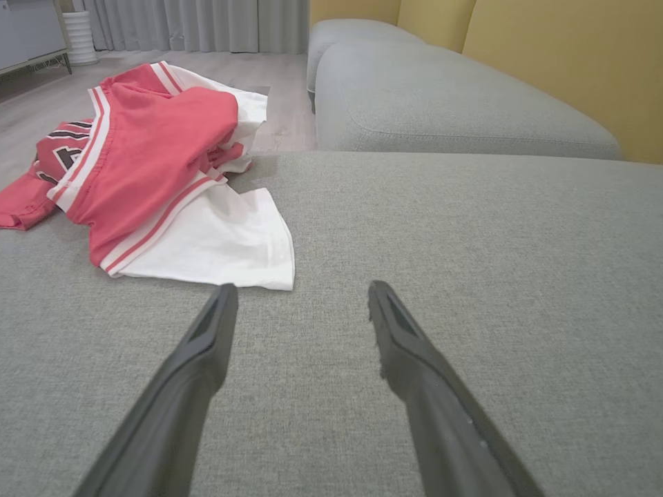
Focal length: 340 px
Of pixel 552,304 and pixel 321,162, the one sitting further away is pixel 321,162.
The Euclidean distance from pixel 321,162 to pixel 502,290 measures 24.3 cm.
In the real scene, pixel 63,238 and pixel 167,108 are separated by 13.8 cm, point to point.
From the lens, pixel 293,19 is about 327.0 cm away.
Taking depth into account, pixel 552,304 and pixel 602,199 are 19.0 cm apart.
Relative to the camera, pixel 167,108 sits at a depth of 26.1 cm.
